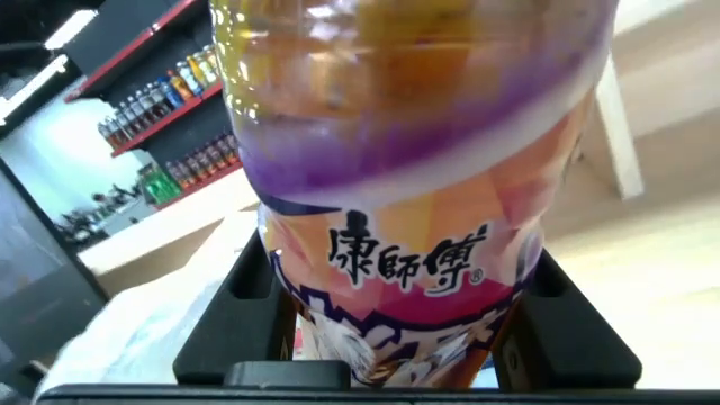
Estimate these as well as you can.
* **range to the spot at <115, 272>:** 58.5 centimetres
* **the spot at <447, 293> distance from lens:** 6.8 centimetres
* **farther item, the spot at <106, 89> vs the spot at <401, 275>:** the spot at <106, 89>
* **the spot at <586, 232> depth from viewpoint:** 35.8 centimetres
* **the spot at <279, 313> depth:** 8.0 centimetres
* **distance from the spot at <586, 232> to the spot at <106, 89>:** 230.3 centimetres
* **the spot at <605, 284> z distance from camera:** 30.4 centimetres
* **Distance (the spot at <115, 272>, the spot at <279, 313>):** 63.3 centimetres
